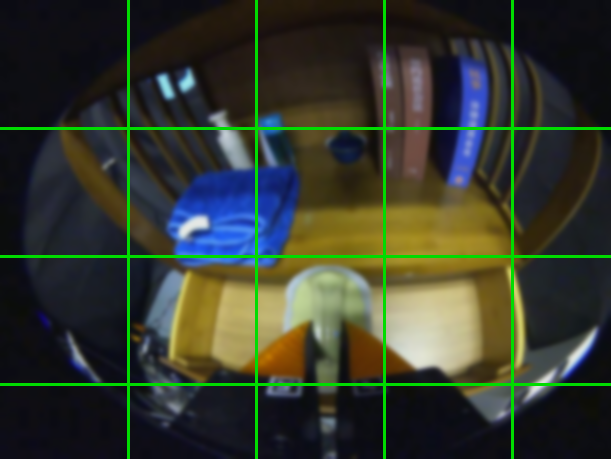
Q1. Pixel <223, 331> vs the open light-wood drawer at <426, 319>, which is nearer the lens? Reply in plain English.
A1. Of the two, pixel <223, 331> and the open light-wood drawer at <426, 319>, the one nearest the camera is the open light-wood drawer at <426, 319>.

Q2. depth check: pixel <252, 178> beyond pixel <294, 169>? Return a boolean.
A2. false

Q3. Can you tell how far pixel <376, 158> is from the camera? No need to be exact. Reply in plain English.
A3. Pixel <376, 158> is at a depth of 36 centimeters.

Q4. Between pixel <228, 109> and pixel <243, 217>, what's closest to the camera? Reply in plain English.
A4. Between pixel <228, 109> and pixel <243, 217>, the one closer to the camera is pixel <243, 217>.

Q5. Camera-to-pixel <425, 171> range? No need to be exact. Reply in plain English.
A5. As far as I can tell, pixel <425, 171> is 31 centimeters from the camera.

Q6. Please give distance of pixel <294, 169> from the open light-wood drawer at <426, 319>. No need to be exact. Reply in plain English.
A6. The vector from pixel <294, 169> to the open light-wood drawer at <426, 319> has a length of 36 centimeters.

